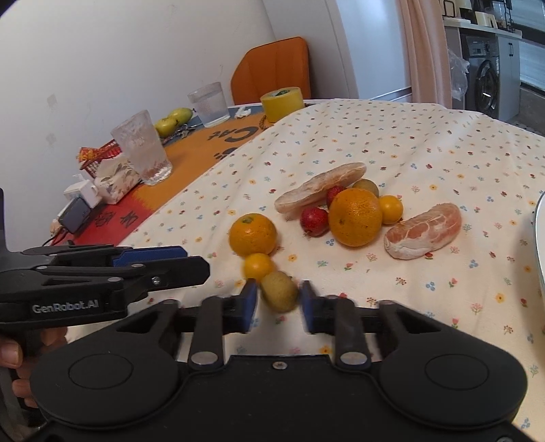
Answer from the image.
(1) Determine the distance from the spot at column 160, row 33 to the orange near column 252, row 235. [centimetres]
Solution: 121.0
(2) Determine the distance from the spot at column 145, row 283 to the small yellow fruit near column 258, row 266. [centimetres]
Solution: 8.1
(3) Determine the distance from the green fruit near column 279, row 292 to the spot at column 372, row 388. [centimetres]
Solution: 11.1
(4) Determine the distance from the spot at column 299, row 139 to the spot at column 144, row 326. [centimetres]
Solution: 33.4
